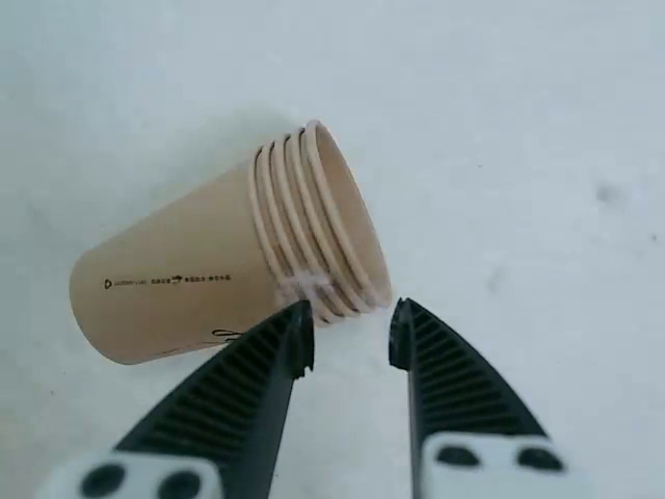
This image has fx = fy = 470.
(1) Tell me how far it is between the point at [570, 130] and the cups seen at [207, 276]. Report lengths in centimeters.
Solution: About 16.4 centimetres.
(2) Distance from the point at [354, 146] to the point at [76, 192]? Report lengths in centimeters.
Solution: About 13.2 centimetres.
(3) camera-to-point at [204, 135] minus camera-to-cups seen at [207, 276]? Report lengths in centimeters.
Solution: About 5.6 centimetres.
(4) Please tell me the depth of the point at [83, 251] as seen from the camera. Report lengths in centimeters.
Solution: About 22.9 centimetres.
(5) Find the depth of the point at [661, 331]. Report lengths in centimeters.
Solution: About 22.8 centimetres.
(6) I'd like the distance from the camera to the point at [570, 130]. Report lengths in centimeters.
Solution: About 20.5 centimetres.
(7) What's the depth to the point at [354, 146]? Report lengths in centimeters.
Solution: About 21.1 centimetres.
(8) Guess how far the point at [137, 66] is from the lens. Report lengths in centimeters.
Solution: About 20.6 centimetres.
